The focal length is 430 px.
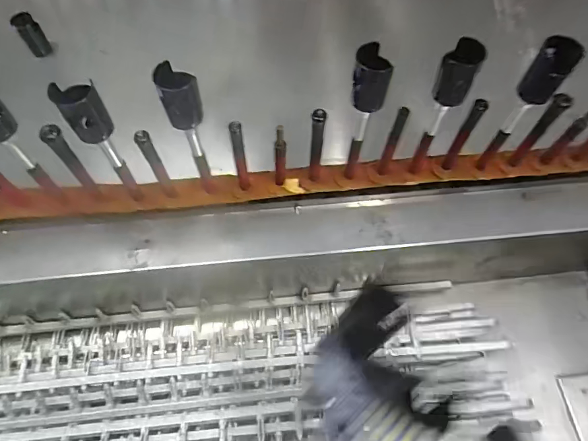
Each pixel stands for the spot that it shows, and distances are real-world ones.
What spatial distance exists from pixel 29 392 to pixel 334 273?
498mm

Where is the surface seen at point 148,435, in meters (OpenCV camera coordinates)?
(-0.205, 0.303, 0.604)

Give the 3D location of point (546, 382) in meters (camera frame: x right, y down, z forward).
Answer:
(0.413, 0.264, 0.700)

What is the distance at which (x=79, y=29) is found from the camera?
100.9 cm

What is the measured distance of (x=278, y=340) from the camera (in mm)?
678

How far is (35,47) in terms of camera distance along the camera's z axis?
2.489ft

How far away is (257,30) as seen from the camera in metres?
1.012

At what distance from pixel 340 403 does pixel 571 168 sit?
54.5 cm

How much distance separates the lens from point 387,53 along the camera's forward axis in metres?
0.956

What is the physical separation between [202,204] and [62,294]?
319mm

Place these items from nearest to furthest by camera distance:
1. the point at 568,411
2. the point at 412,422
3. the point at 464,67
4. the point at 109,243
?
the point at 412,422 < the point at 464,67 < the point at 109,243 < the point at 568,411

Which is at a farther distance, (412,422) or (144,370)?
(144,370)

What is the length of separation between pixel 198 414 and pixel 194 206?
0.299 metres

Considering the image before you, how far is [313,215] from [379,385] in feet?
1.156

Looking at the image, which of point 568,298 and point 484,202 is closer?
point 484,202

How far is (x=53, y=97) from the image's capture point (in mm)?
405

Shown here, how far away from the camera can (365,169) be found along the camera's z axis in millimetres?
628

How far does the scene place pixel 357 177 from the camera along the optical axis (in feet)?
2.071

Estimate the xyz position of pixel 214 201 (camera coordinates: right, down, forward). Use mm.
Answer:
(-118, -28, 626)

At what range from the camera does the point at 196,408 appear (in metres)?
0.632

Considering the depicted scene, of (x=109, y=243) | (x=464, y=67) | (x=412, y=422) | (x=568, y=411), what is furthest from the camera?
(x=568, y=411)

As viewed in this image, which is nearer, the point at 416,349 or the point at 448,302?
the point at 416,349

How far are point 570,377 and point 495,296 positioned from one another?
16.8 cm
